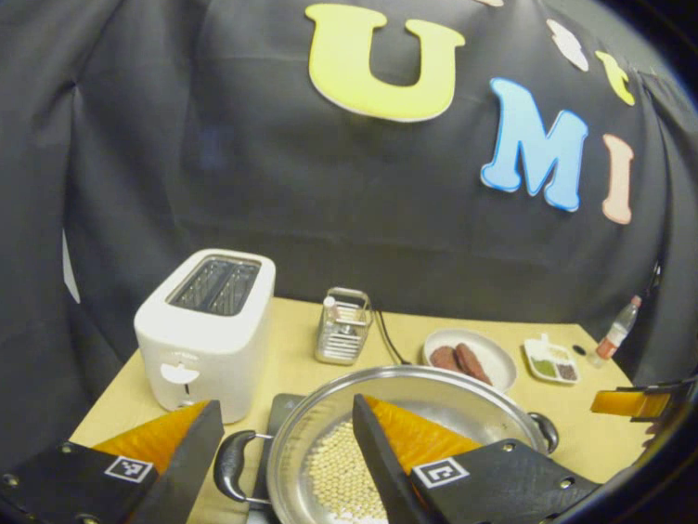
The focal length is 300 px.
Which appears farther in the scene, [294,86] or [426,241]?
[426,241]

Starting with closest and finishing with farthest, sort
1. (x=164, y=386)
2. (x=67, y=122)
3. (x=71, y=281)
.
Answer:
(x=164, y=386), (x=67, y=122), (x=71, y=281)

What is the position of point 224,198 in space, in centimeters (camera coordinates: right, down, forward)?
(-23.1, -13.7, 51.0)

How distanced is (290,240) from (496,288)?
1.712 ft

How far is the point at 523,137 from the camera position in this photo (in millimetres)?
541

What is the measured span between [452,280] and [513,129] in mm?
418

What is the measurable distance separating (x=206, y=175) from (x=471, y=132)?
54.0 cm

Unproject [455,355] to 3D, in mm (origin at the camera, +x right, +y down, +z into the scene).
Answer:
(196, 186, 487)

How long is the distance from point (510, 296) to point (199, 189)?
2.600ft

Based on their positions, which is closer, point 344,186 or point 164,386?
point 164,386

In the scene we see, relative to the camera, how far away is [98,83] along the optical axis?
337mm

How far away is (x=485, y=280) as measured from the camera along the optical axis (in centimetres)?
67.7

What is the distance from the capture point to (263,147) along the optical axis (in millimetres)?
484

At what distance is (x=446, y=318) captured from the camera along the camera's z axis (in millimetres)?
704

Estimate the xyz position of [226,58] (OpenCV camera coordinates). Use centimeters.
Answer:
(-20.4, -43.3, 39.5)

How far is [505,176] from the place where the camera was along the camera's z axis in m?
0.574

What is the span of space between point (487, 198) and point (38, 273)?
953 millimetres

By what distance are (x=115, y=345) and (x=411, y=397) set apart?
0.767m

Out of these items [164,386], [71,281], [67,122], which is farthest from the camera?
[71,281]

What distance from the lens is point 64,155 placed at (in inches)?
13.64

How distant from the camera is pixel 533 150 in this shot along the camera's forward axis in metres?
0.559

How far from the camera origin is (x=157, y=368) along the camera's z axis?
200 mm
